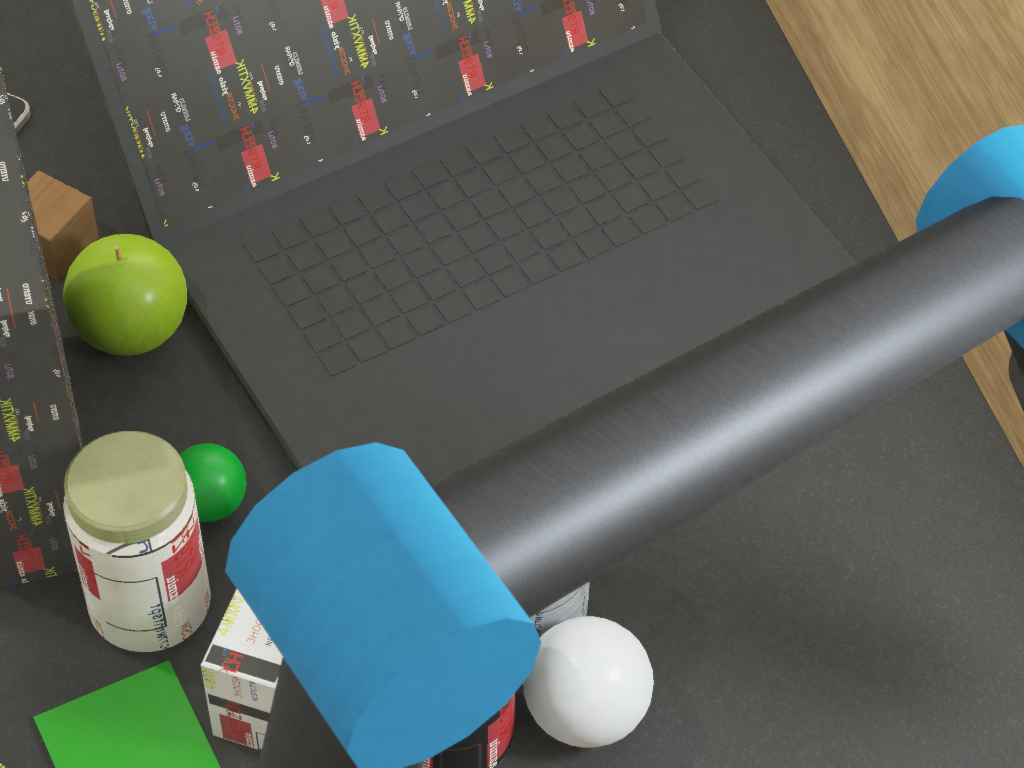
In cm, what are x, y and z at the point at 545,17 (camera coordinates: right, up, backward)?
(2.1, 22.6, -151.0)

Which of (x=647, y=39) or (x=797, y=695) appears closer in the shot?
(x=797, y=695)

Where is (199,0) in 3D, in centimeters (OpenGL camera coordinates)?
(-17.9, 22.0, -140.3)

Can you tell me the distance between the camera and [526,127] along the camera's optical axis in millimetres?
1502

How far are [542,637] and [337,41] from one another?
40.6 centimetres

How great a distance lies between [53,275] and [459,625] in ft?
2.717

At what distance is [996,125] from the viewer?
4.693ft

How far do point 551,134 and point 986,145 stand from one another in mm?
557

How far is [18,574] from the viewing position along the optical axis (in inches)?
51.71

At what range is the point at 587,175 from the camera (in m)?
1.481

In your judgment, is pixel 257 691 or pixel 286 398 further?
pixel 286 398

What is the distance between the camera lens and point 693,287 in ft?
4.699

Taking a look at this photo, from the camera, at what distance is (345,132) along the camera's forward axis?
1474 mm

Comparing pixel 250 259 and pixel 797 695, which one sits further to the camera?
pixel 250 259

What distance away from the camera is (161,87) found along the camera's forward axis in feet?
4.628

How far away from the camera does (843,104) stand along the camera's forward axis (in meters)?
1.659

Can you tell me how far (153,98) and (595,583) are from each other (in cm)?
38.0
